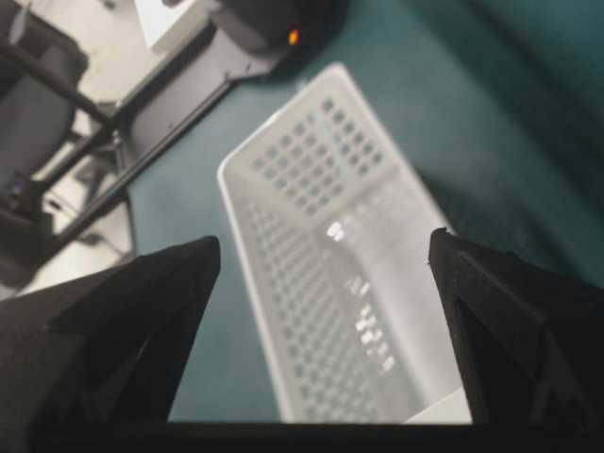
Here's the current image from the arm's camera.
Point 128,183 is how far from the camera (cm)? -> Depth: 85.8 centimetres.
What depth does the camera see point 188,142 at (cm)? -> It's roughly 80.1 centimetres from the lens.
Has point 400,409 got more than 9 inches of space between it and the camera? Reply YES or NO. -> YES
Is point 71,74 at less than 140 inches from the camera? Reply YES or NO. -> YES
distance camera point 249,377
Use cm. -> Close to 55.2 centimetres.
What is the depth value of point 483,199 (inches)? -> Roughly 19.2 inches from the viewpoint.
